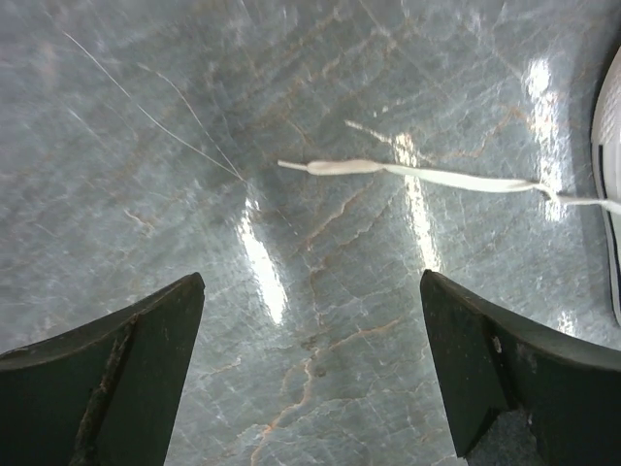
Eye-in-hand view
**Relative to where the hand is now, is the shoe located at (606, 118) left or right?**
Right.

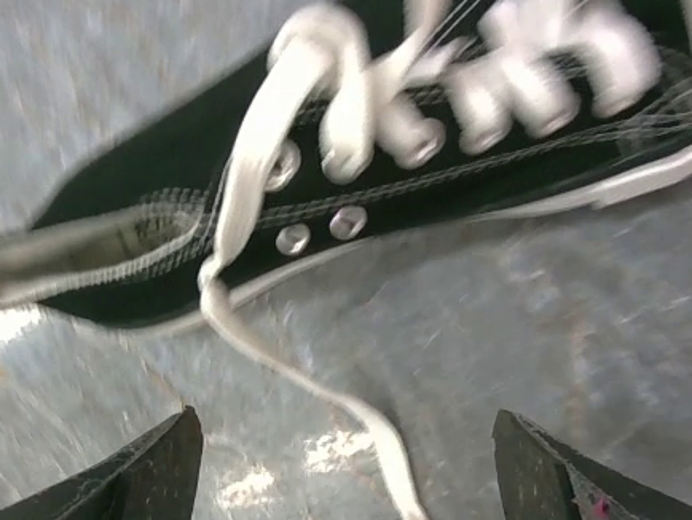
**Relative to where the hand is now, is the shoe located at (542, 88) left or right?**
Right.

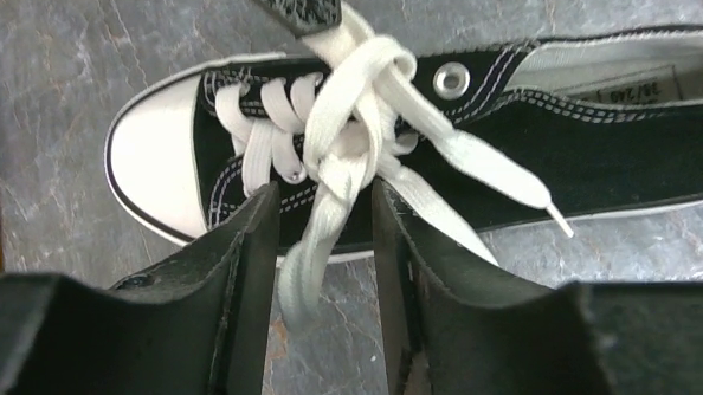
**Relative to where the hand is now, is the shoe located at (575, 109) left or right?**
Right.

